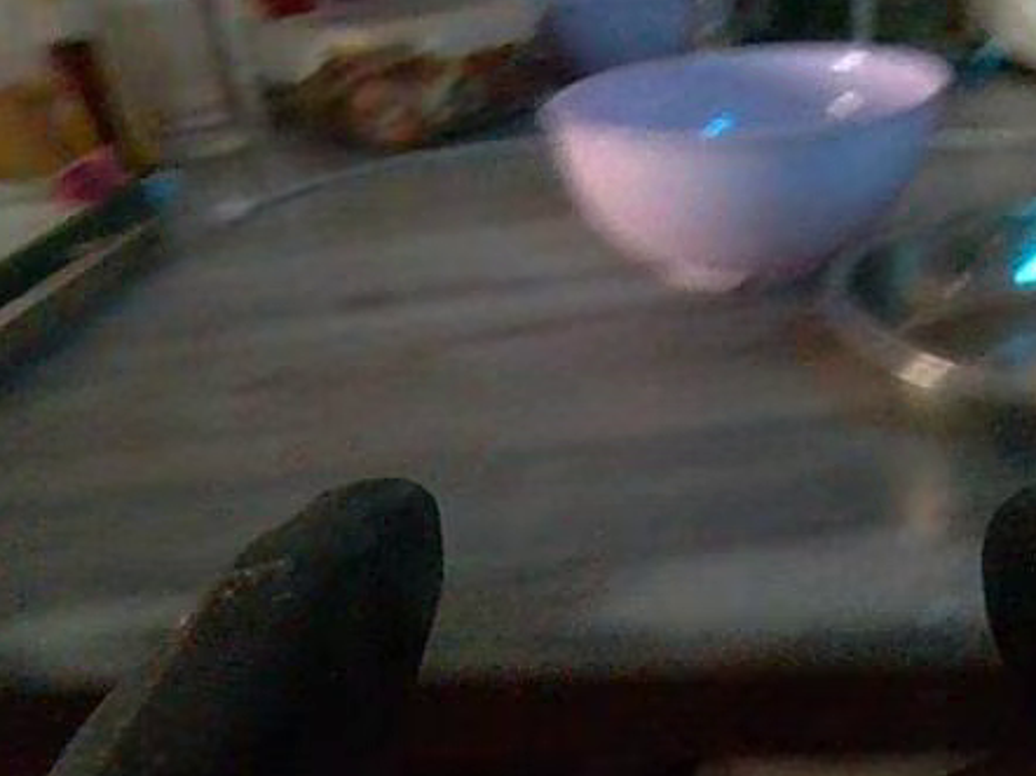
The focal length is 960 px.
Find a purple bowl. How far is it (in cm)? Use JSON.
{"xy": [769, 172], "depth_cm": 30.1}
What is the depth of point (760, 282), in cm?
35.3
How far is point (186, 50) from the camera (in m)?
0.584
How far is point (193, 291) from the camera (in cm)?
41.2
